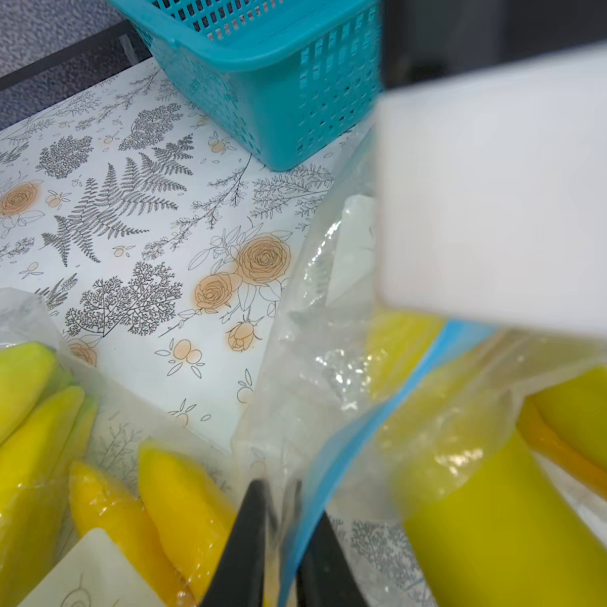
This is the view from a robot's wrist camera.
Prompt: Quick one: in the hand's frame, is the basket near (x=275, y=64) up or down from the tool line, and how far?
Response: up: 11.2 cm

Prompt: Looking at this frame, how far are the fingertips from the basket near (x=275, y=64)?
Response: 19.8 cm

